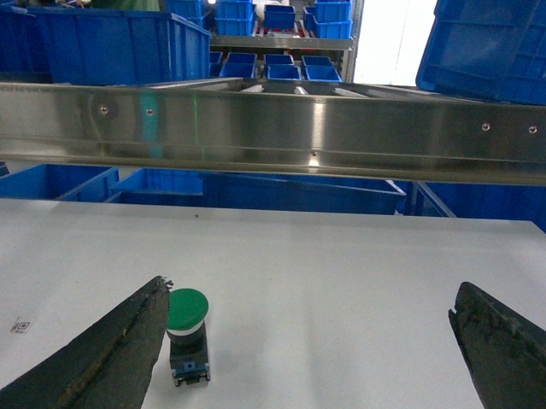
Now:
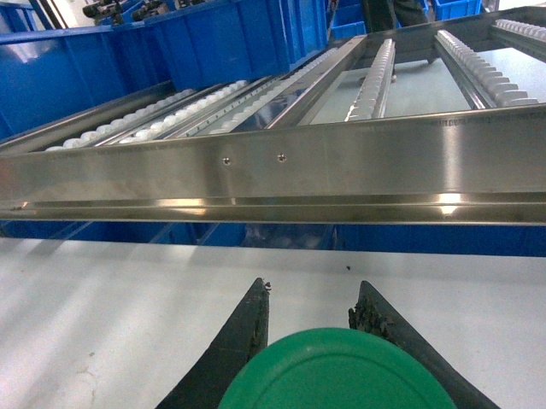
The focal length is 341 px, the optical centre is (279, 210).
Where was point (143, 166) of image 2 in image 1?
[22, 105]
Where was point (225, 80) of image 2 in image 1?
[108, 82]
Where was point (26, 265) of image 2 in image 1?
out of view
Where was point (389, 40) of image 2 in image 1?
[259, 85]
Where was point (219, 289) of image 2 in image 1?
[79, 228]
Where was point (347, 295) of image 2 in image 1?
[192, 232]
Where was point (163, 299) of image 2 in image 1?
[19, 235]
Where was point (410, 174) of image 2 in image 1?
[238, 133]
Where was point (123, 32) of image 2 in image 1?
[1, 13]
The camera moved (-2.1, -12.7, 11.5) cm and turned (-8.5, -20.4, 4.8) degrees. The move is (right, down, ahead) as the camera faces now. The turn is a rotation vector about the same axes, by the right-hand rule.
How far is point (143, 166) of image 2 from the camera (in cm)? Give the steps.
In image 1: (22, 105)
Lens distortion: small
Corrected for the turn = (22, 105) rotated by (8.5, 20.4, -4.8) degrees = (162, 85)
Parallax in y = 85 − 166 = -81 px
Pixels from centre = 85 − 210 = -125 px
Depth = (focal length × move down − pixels from centre × move ahead) ÷ parallax = (341 × (-12.7) − (-125) × 11.5) ÷ (-81) = (-4330.7 − (-1437.5)) ÷ (-81) = -2893.2 ÷ (-81) = 35.7 cm
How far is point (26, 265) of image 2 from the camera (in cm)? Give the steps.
In image 1: out of view, so can't triangulate
Estimated depth ≈ 54.4 cm
